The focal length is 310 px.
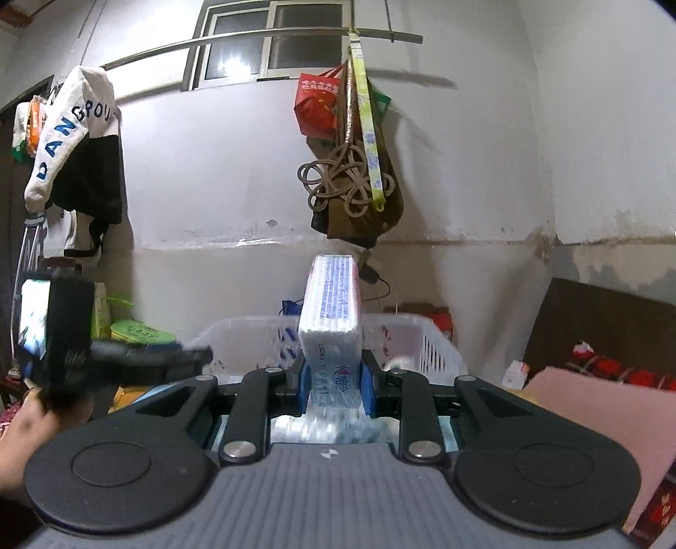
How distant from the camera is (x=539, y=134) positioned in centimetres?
107.9

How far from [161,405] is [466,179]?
4.173ft

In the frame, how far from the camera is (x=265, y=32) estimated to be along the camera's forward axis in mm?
894

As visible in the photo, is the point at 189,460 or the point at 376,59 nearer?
the point at 189,460

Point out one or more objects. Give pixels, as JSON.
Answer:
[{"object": "clear plastic basket", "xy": [435, 342]}, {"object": "white tissue pack", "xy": [332, 313]}]

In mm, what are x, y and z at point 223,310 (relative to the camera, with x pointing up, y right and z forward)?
(-102, -430, 1172)

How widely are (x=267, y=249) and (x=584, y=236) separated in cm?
124.8

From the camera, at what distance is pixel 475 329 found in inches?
47.05

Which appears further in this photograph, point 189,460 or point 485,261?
point 485,261

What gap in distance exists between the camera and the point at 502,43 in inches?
40.60

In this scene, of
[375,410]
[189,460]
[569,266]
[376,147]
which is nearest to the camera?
[189,460]

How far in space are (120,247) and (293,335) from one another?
3.773 feet

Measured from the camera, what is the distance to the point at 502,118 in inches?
42.54

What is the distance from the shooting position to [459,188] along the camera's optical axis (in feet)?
3.695

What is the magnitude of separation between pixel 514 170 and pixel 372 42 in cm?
81.5

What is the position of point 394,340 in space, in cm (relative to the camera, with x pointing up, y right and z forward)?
(-7.7, 8.2, 41.9)

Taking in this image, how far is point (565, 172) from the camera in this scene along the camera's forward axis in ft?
3.305

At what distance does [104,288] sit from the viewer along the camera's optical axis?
3.561 feet
